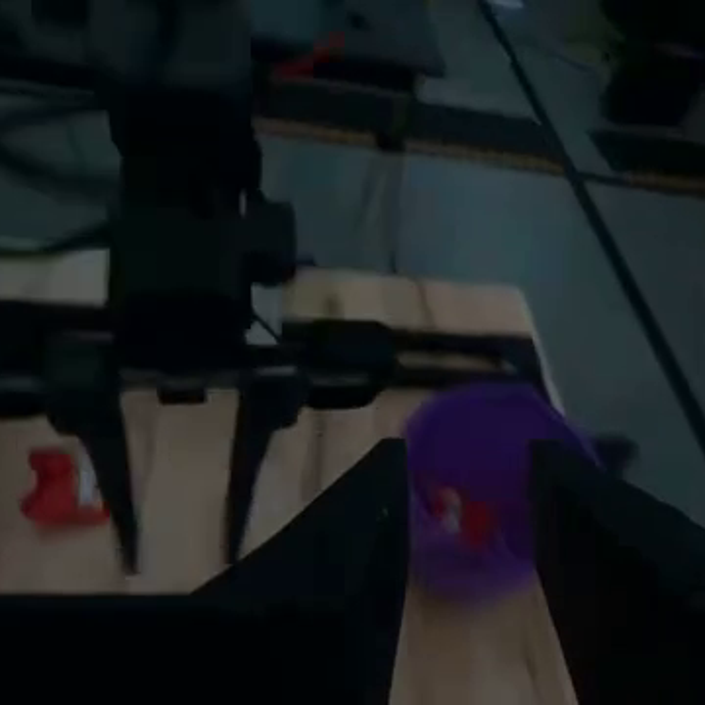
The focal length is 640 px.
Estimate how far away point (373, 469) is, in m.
0.091
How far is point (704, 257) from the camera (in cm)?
278.2
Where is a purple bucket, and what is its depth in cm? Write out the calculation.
Position in the image: (470, 431)
Edges: (495, 385), (508, 590)
Span in pixels = sqrt((508 - 495)^2 + (590 - 385)^2) = 205 px
Actual span: about 16.5 cm
Depth = focal length * actual span / span in pixels = 640 * 16.5 / 205 = 51.5 cm
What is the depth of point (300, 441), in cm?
62.5
